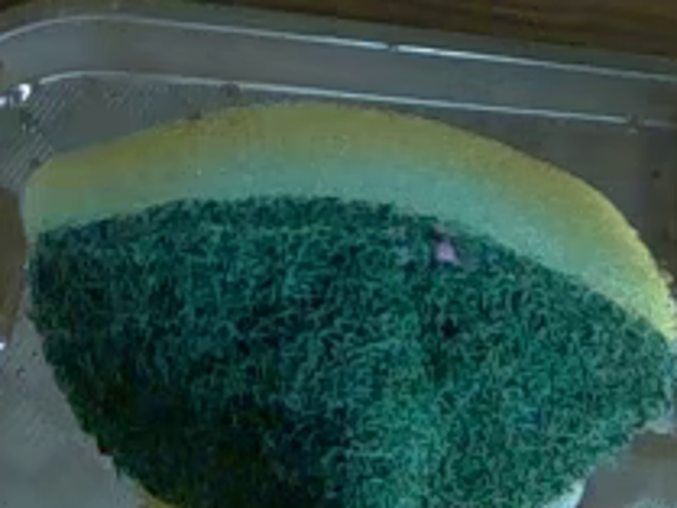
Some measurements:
Prompt: Looking at this photo, what's the depth of the sponge at pixel (338, 347) (centimetres)? (Use "none" if it's out of view.)
Response: Roughly 8.6 centimeters

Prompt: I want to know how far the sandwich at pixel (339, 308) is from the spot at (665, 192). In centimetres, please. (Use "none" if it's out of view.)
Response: none

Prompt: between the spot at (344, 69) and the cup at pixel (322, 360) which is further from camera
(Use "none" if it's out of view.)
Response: none

Prompt: Work out how far the spot at (659, 351) is from the camera's viewpoint. In centimetres, please.
Response: Roughly 9.3 centimeters

